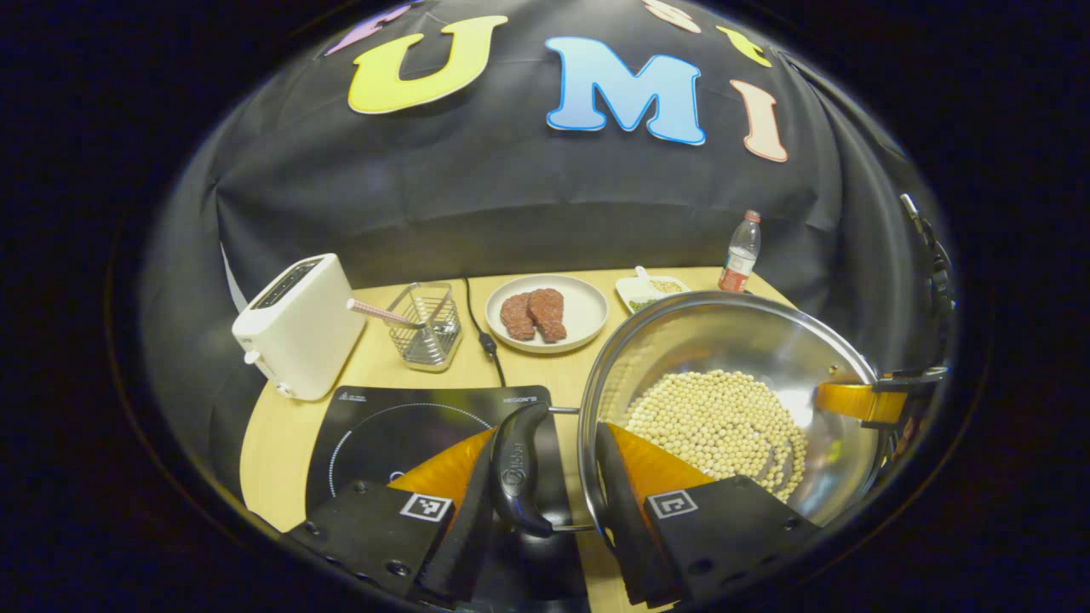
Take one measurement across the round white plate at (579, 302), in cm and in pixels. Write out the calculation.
Physical size ≈ 22.3 cm
Edge pixels: (484, 314), (607, 314)
Apparent size = 607 − 484 = 123 px
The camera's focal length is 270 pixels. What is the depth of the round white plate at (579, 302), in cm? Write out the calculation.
Depth = focal length × physical size ÷ apparent size = 270 × 22.3 ÷ 123 = 49.0 cm
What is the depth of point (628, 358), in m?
0.176
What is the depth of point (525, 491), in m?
0.085
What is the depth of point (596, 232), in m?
0.581
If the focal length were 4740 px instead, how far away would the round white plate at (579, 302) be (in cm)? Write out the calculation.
Depth = focal length × physical size ÷ apparent size = 4740 × 22.3 ÷ 123 = 859.4 cm
